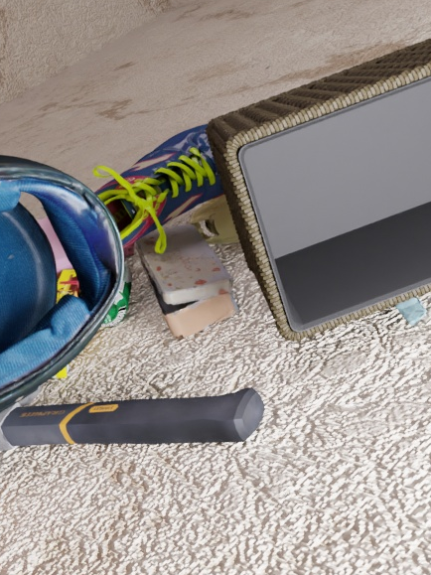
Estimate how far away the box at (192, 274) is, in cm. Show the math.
Endpoints: (168, 228), (209, 325)
Physical span ≈ 11.5 cm
Span in pixels = √((209 - 168)² + (325 - 228)²) = 105 px
Focal length ≈ 910 px
Depth = focal length × physical span / span in pixels = 910 × 11.5 / 105 = 99.7 cm
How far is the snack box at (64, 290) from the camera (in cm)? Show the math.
Endpoints: (68, 267), (64, 378)
Physical span ≈ 12.2 cm
Span in pixels = √((68 - 64)² + (378 - 267)²) = 111 px
Depth = focal length × physical span / span in pixels = 910 × 12.2 / 111 = 100.0 cm
